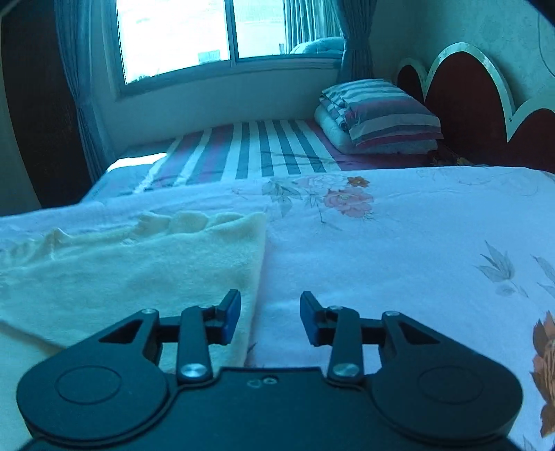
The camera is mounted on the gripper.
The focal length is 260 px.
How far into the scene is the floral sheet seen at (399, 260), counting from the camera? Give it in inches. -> ~8.2 in
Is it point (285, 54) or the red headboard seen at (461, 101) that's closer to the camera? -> the red headboard seen at (461, 101)
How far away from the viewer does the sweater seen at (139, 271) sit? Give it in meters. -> ~0.210 m
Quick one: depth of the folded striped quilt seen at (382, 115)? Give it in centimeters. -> ~97.7 cm
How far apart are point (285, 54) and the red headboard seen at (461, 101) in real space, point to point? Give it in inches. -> ~45.9 in
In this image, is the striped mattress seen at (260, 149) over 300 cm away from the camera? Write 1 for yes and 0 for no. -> 0
